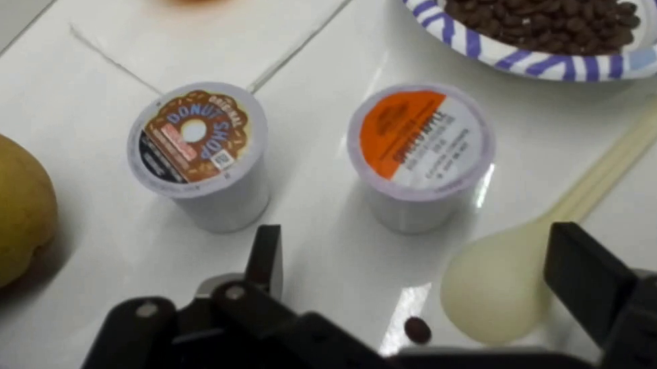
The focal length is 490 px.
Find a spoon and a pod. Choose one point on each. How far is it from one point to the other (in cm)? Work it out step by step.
Spoon: pixel (497, 295), depth: about 17.8 cm
Pod: pixel (197, 140), depth: about 18.3 cm
Gap in the image plane: about 12.3 cm
Depth gap = 18.3 - 17.8 = 0.5 cm
Straight-line distance = sqrt(gap in the image plane^2 + depth gap^2) = sqrt(12.3^2 + 0.5^2) = 12.3 cm
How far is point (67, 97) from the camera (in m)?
0.264
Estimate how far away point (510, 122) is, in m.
0.223
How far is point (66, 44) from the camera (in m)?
0.285
